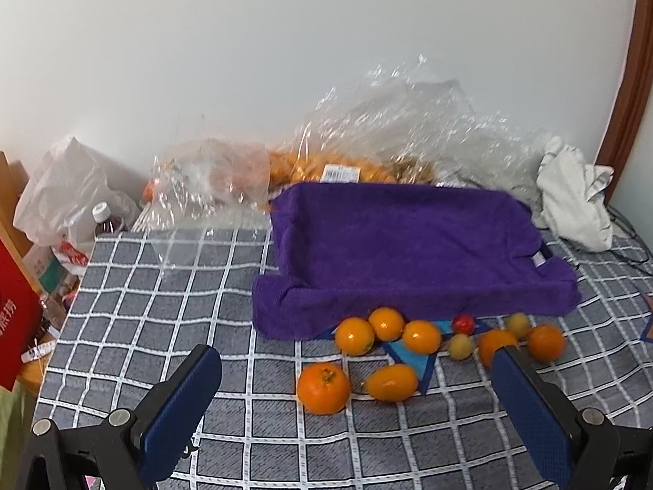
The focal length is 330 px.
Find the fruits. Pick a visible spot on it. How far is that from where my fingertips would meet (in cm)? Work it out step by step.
Where the fingertips would meet: pixel (355, 338), depth ≈ 13.1 cm
Fruits: pixel (415, 343), depth ≈ 27.8 cm
Forward = object depth - fingertip depth = 27.8 - 13.1 = 14.7 cm
Right of the fingertips ≈ 5.3 cm
Down from the fingertips ≈ 4.4 cm
Total distance = √(forward² + right² + down²) = √(14.7² + 5.3² + 4.4²) = 16.2 cm
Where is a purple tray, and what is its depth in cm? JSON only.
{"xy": [405, 253], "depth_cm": 39.1}
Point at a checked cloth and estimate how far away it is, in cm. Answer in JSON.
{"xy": [363, 485], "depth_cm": 19.1}
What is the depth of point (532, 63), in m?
0.465
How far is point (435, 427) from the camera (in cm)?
23.3
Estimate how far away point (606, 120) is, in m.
0.541
